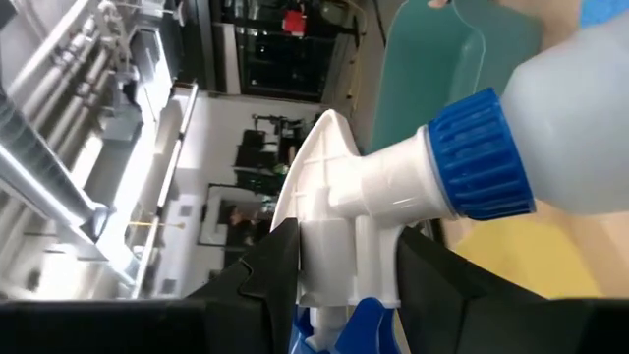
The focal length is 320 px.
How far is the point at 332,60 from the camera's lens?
15.954 feet

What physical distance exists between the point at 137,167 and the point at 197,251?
1.221 meters

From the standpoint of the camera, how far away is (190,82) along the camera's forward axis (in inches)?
195.74

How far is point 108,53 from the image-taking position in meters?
3.484

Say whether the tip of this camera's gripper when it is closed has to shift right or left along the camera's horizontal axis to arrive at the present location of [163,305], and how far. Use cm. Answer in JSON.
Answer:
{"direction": "left", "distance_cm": 2.7}

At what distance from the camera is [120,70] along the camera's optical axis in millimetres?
3648

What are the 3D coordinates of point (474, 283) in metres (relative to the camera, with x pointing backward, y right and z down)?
(-0.064, 0.032, 0.021)

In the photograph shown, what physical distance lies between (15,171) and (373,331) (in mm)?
2806

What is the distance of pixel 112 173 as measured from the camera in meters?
3.353

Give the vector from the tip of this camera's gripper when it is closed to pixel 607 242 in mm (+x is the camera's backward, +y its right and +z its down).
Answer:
(-154, 234, 33)

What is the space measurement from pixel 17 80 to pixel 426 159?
324.1 cm

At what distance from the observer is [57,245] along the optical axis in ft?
9.648

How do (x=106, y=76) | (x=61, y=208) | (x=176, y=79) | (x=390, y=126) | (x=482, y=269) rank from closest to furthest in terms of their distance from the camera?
(x=482, y=269), (x=390, y=126), (x=61, y=208), (x=106, y=76), (x=176, y=79)

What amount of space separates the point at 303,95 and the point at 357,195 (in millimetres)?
5382

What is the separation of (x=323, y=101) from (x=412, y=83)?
506.9 cm

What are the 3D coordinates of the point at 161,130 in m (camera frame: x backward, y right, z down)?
(-4.458, -2.177, -0.701)

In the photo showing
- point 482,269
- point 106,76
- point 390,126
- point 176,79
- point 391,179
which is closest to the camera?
point 482,269

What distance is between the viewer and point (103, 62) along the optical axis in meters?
3.371

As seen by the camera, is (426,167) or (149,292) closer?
(426,167)

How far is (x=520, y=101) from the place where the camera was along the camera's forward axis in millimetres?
75

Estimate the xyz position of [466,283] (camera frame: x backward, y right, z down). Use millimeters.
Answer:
(-64, 30, 21)

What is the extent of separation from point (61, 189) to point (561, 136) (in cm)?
313.7

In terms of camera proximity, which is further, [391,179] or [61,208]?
[61,208]

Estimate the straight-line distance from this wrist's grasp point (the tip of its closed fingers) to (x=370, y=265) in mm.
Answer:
18

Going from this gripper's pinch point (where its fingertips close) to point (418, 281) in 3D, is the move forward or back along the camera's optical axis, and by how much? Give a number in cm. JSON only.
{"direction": "back", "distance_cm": 3.1}

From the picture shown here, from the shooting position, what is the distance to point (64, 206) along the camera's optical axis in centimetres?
257.2

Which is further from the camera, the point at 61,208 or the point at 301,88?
the point at 301,88
